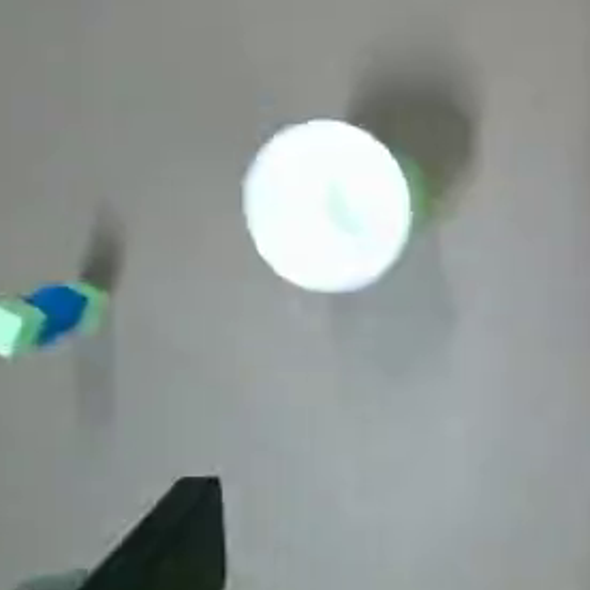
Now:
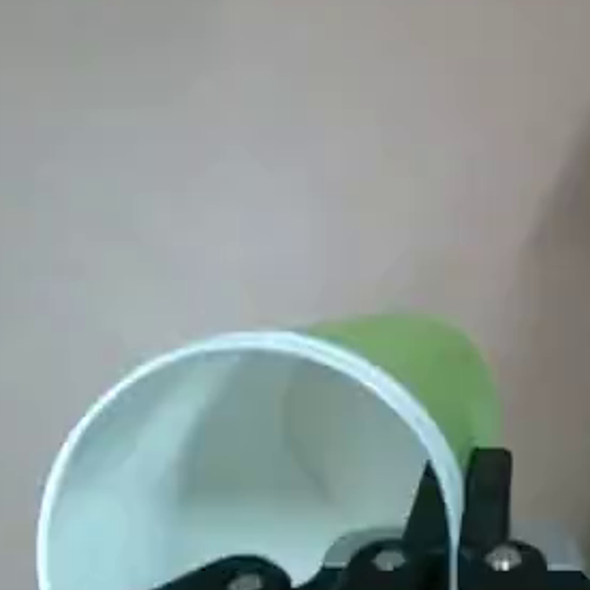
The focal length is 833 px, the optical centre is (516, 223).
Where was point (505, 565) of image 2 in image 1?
on the gripper
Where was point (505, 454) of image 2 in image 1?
on the gripper
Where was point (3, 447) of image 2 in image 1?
out of view
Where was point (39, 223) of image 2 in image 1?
out of view
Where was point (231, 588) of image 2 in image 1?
on the gripper
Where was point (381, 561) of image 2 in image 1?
on the gripper
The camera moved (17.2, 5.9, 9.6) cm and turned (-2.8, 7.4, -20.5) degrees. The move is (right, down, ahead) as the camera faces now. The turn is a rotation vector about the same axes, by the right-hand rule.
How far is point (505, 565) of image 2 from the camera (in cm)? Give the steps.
Same point in image 1: it moves with the camera, so can't triangulate
Estimated depth ≈ 10.8 cm
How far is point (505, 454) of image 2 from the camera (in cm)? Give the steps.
Same point in image 1: it moves with the camera, so can't triangulate
Estimated depth ≈ 14.8 cm
